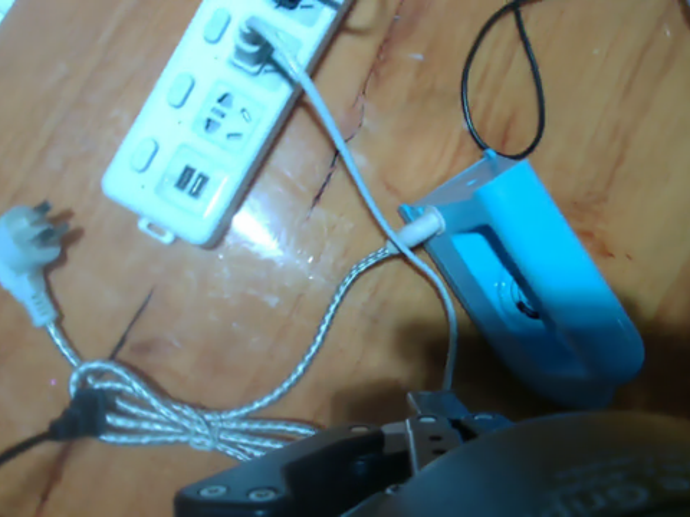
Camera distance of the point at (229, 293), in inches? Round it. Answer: approx. 16in
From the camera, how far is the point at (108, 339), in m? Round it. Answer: approx. 0.40m
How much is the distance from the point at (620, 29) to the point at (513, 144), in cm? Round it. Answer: approx. 10cm
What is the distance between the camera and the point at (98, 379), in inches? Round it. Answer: approx. 15in
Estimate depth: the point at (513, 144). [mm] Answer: approx. 411mm
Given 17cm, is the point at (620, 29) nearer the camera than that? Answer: no
